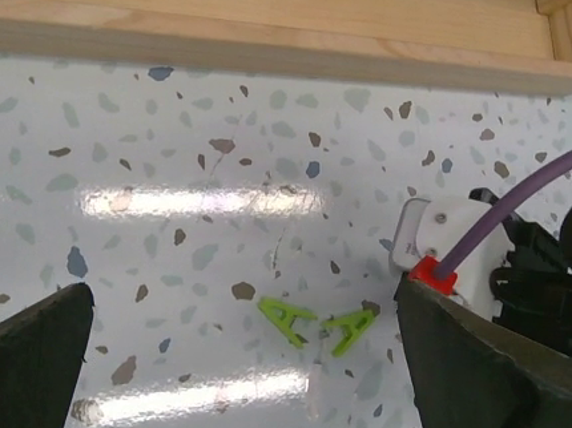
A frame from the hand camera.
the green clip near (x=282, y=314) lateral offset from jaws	1.5 cm right
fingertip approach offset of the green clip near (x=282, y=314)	12.6 cm
